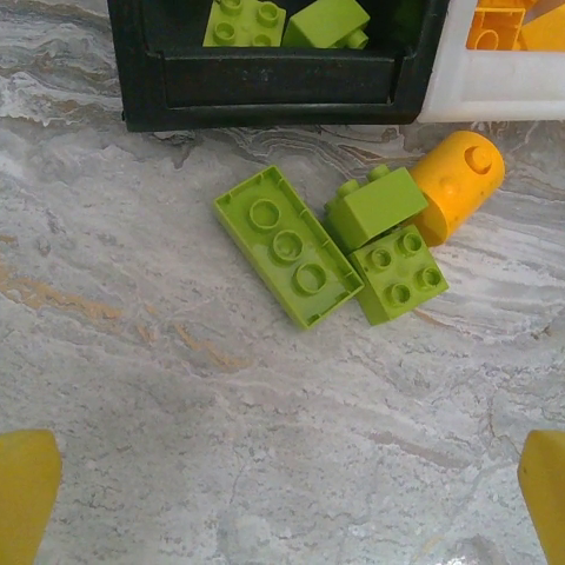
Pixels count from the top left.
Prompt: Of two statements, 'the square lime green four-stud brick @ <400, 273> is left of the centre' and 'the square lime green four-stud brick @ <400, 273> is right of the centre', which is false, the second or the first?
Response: the first

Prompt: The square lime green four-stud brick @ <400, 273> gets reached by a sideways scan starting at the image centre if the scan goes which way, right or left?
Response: right

